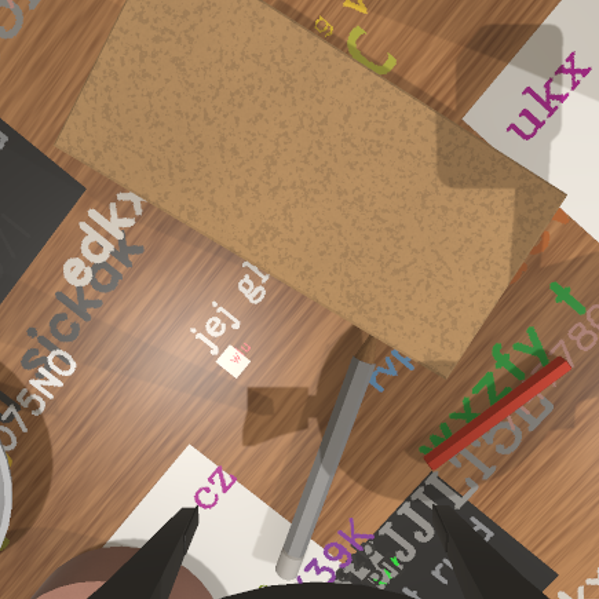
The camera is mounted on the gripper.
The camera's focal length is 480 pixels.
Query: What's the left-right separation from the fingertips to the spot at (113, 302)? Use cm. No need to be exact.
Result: Left by 9 centimetres
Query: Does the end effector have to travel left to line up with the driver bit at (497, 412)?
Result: No
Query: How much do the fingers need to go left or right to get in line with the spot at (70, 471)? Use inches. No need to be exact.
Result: Left by 4 inches
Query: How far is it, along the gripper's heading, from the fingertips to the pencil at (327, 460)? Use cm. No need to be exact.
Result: About 4 centimetres
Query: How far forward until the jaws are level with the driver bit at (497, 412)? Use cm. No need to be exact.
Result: About 4 centimetres
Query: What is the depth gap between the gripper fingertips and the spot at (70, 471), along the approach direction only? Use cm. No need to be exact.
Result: About 5 centimetres
